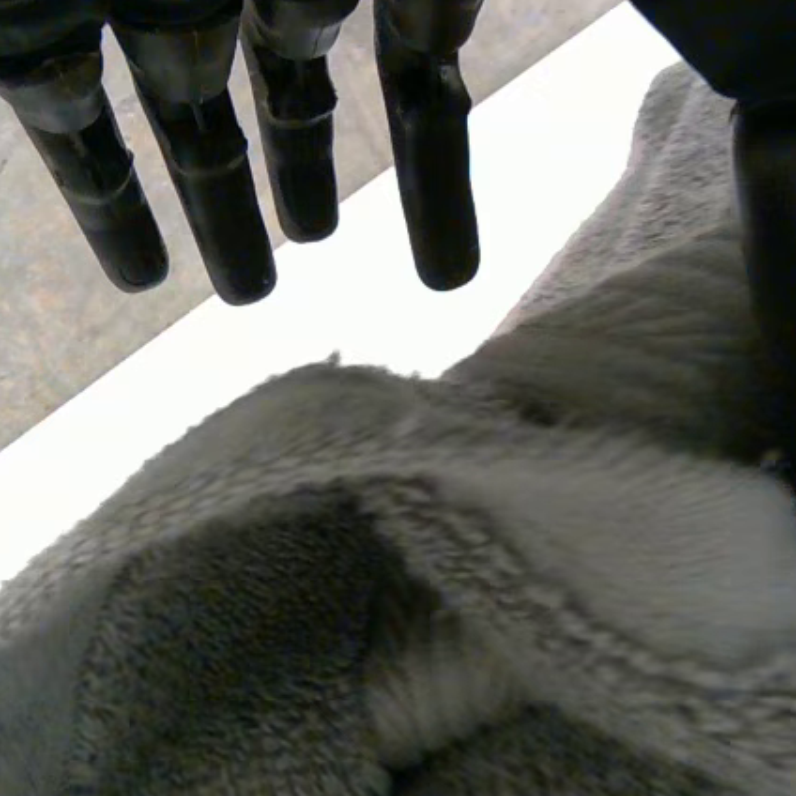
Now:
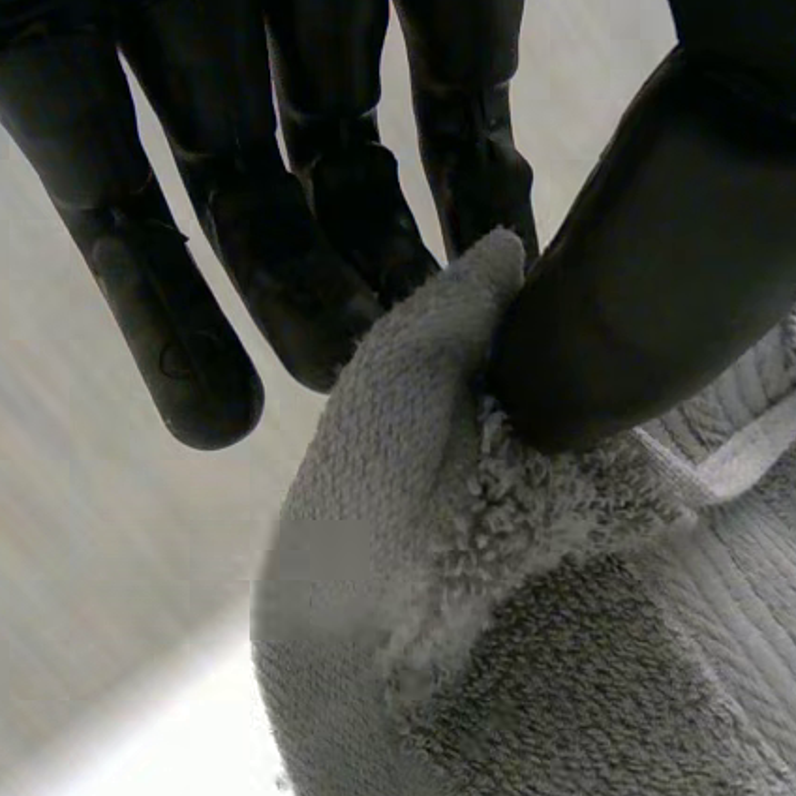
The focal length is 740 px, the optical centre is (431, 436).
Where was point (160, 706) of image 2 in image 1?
[91, 386]
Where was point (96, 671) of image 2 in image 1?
[20, 345]
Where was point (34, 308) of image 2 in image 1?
out of view
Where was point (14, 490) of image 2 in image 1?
out of view
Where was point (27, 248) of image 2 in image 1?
out of view
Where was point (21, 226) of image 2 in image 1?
out of view
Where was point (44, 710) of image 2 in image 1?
out of view
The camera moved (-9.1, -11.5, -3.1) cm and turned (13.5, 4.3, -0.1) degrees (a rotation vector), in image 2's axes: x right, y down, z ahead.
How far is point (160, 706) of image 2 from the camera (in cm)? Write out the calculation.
Match in image 1: (91, 386)
Lens distortion: small
Without the rotation = (91, 386) rotated by (-13.5, -4.3, 0.1) degrees = (16, 563)
Disparity in x = 16 - 160 = -144 px
Pixels from centre = 16 - 431 = -415 px
Depth = (focal length * move right - pixels from centre * move ahead) / disparity = (740 * (-9.1) - (-415) * (-3.1)) / (-144) = (-6734 - 1286.5) / (-144) = -8020.5 / (-144) = 55.7 cm
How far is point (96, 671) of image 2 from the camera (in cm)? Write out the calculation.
Match in image 1: (20, 345)
Lens distortion: small
Without the rotation = (20, 345) rotated by (-13.5, -4.3, 0.1) degrees = (-55, 519)
Disparity in y = 519 - 671 = -152 px
Pixels from centre = 519 - 436 = 83 px
Depth = (focal length * move down - pixels from centre * move ahead) / disparity = (740 * (-11.5) - 83 * (-3.1)) / (-152) = (-8510 - (-257.3)) / (-152) = -8252.7 / (-152) = 54.3 cm
